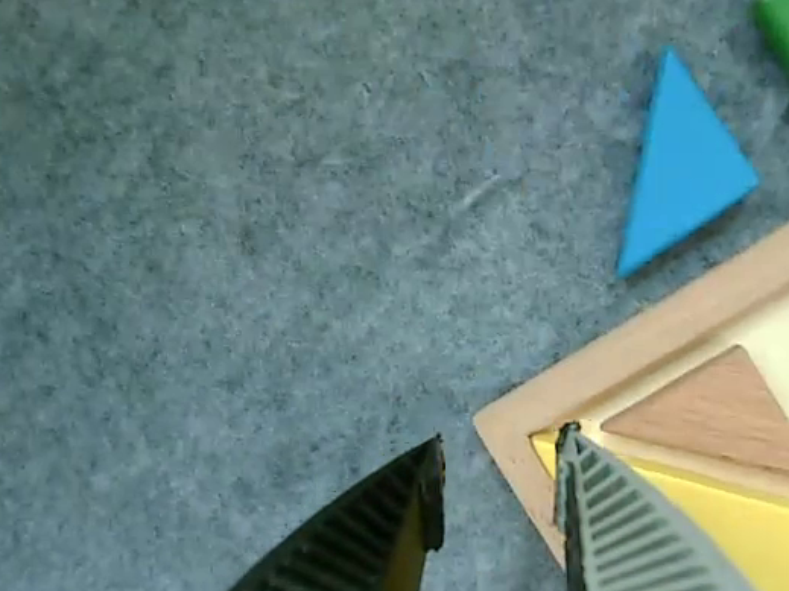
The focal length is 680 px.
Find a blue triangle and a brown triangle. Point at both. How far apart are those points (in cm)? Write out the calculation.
Blue triangle: at (697, 172), depth ≈ 14.1 cm
Brown triangle: at (719, 410), depth ≈ 15.4 cm
Gap across the image ≈ 5.1 cm
Depth gap = 15.4 - 14.1 = 1.3 cm
Total distance = √(gap across the image² + depth gap²) = √(5.1² + 1.3²) = 5.3 cm
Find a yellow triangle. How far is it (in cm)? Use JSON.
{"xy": [783, 544], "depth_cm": 14.8}
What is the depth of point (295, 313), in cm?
16.9
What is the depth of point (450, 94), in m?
0.156
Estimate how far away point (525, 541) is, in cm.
16.8
